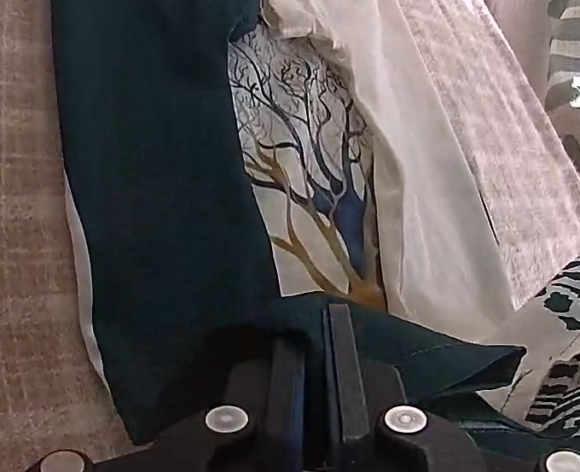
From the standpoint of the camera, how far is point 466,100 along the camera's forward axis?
434mm

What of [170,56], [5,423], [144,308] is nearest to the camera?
[5,423]

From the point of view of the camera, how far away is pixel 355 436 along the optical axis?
82mm

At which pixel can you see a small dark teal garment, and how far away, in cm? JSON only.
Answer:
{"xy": [143, 65], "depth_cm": 23.5}

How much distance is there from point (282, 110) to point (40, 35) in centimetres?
13.6

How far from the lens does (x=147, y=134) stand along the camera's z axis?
220 mm

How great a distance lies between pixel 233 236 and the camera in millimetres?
223

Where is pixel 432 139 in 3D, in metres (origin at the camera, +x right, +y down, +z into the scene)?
(0.100, -0.067, 0.355)

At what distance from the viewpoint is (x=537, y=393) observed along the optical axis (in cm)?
21.4

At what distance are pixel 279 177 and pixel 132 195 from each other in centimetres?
8.2

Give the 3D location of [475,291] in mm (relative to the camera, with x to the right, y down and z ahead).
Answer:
(116, 37, 316)

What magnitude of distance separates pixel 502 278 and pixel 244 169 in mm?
200

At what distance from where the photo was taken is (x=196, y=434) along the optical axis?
0.081 m

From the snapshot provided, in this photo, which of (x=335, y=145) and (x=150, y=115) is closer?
(x=150, y=115)

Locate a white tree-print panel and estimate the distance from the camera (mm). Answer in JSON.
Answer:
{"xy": [314, 176], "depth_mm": 278}

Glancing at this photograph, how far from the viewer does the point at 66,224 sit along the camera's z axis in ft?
0.632

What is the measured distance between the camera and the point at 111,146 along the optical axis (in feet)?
0.686

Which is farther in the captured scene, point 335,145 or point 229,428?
point 335,145

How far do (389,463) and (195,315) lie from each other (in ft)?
0.437
